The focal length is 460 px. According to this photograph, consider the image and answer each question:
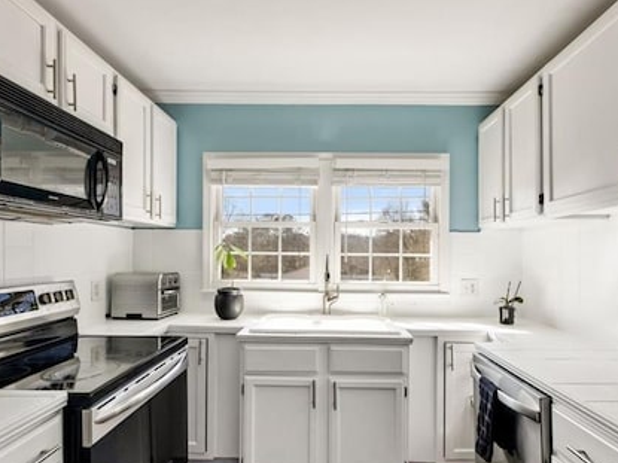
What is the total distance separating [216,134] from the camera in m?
3.22

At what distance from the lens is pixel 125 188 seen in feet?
8.09

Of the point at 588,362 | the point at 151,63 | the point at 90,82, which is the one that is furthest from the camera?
the point at 151,63

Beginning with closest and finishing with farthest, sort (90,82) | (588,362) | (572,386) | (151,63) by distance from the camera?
(572,386)
(588,362)
(90,82)
(151,63)

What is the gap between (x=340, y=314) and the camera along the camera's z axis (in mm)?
3087

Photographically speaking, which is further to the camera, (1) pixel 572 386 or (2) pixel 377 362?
(2) pixel 377 362

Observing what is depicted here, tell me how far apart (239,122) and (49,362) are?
2006mm

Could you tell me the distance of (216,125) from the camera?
10.6ft

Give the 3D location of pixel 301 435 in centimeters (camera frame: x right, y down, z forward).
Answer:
(-4, 107, 232)

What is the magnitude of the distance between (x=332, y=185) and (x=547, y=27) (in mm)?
1542

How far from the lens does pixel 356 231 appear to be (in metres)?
3.24

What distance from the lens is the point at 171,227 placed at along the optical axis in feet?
10.3

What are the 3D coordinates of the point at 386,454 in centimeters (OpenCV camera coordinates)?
(40, 115, 229)

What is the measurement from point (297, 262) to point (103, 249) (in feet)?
4.11

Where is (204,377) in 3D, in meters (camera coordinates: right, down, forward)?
(-0.59, 0.83, 2.56)

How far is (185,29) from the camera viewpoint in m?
2.27

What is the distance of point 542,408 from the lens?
1.48m

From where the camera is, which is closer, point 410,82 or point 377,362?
point 377,362

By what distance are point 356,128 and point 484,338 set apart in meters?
1.61

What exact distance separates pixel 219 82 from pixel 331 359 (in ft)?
6.14

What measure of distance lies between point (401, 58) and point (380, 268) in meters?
1.38

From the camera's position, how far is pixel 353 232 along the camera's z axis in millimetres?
3235

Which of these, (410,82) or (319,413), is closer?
(319,413)
